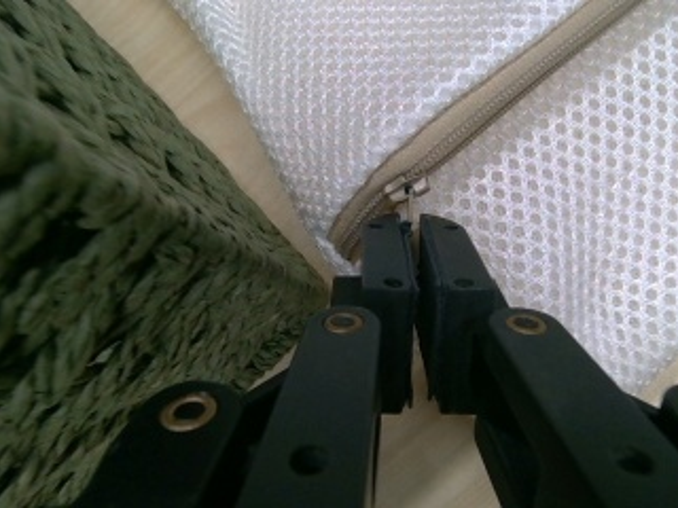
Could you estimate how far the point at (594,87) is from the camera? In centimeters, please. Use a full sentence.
The point at (594,87) sits 12.0 cm from the camera.

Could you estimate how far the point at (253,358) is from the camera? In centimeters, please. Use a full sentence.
The point at (253,358) sits 13.3 cm from the camera.

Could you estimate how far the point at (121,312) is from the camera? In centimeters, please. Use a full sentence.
The point at (121,312) sits 6.7 cm from the camera.

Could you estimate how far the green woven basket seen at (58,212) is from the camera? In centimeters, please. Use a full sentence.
The green woven basket seen at (58,212) sits 4.6 cm from the camera.

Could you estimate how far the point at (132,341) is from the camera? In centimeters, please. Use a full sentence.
The point at (132,341) sits 7.4 cm from the camera.

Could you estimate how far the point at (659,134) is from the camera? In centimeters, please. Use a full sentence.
The point at (659,134) sits 11.5 cm from the camera.

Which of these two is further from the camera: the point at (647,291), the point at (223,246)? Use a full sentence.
Ranking the point at (647,291) and the point at (223,246) by depth, the farther comes out as the point at (647,291).

